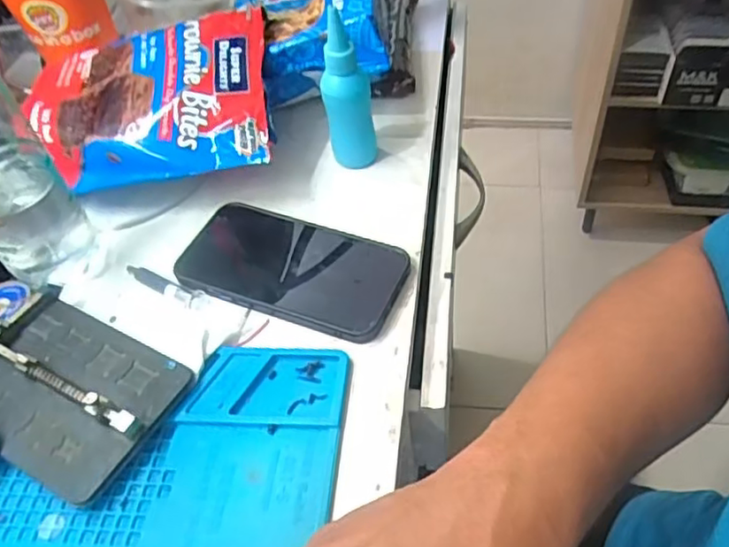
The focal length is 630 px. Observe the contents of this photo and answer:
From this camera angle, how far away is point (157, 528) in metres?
0.334

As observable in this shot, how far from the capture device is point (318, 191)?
492 mm

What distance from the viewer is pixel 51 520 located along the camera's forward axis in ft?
1.133

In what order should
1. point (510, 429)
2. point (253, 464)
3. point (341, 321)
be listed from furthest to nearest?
point (341, 321), point (253, 464), point (510, 429)

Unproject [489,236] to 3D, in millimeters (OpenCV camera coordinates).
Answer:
(289, -84, 1419)

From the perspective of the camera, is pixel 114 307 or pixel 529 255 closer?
pixel 114 307

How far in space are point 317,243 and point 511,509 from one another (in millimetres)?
239

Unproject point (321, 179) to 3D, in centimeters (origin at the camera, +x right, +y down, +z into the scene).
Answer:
(-3.2, -7.4, 50.2)

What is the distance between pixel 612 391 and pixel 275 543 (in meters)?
0.183

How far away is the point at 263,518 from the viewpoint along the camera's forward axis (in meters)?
0.329

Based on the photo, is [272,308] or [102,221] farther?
[102,221]

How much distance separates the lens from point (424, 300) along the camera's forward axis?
1.396ft

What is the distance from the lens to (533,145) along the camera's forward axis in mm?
1662

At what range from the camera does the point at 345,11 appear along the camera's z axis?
48.4 cm

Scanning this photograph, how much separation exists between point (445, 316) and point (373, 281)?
57 mm

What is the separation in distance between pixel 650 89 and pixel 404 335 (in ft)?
3.025

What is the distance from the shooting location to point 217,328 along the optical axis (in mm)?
405

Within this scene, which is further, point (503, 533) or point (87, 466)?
point (87, 466)

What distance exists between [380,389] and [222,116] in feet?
0.799

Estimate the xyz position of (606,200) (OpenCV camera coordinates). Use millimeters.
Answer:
(530, -159, 1329)

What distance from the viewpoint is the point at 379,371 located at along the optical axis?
384 millimetres

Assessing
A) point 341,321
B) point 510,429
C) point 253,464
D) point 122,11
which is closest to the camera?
point 510,429

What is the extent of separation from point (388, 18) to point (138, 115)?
0.819ft
